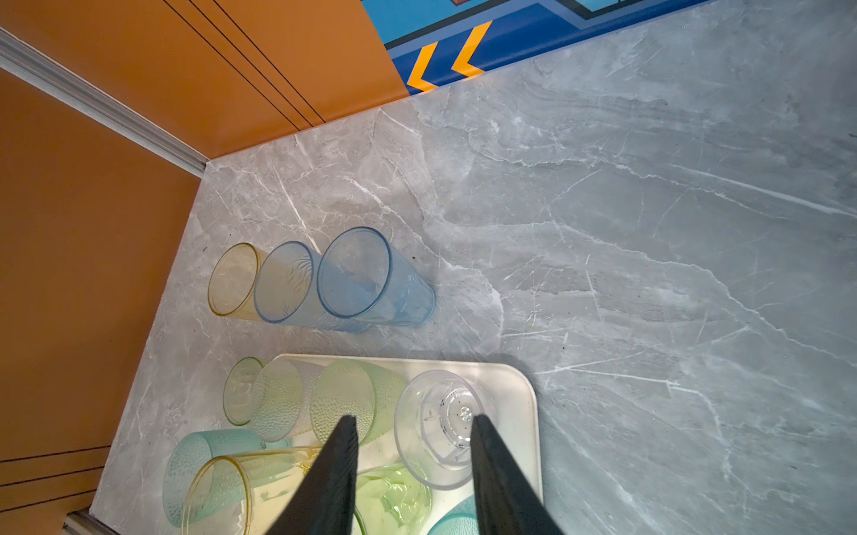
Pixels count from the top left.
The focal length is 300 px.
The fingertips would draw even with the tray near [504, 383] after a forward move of 0.166 metres.
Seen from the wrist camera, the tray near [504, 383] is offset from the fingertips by 0.094 metres right.
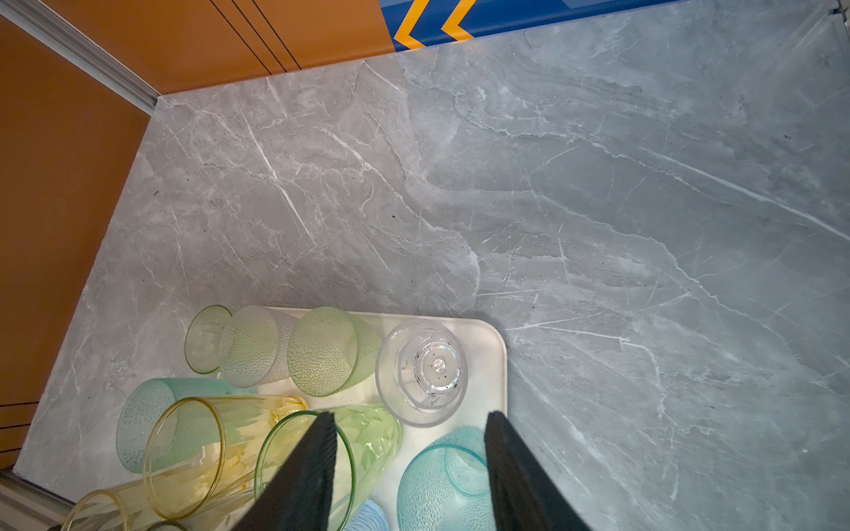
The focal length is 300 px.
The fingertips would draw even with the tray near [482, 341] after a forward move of 0.196 metres.
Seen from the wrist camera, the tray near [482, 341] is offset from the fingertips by 0.079 metres right.
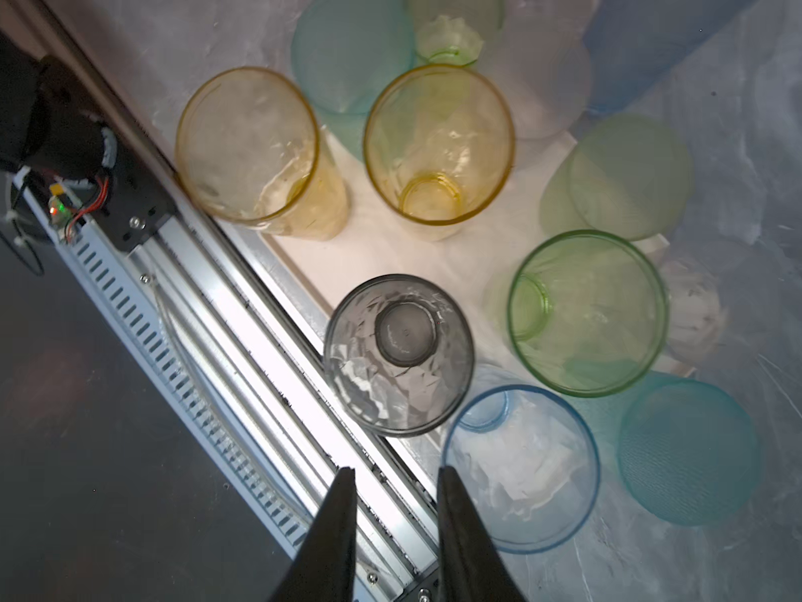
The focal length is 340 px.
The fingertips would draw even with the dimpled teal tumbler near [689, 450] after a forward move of 0.077 metres.
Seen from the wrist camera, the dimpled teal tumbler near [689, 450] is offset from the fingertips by 0.174 metres right.
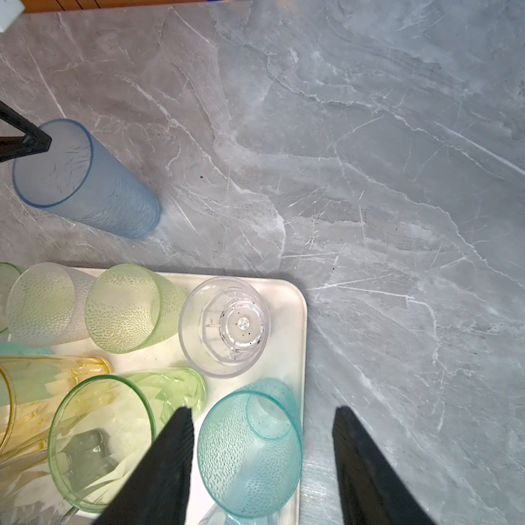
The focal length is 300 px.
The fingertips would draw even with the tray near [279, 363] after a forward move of 0.184 metres.
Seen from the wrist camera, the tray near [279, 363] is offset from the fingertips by 0.016 metres right.
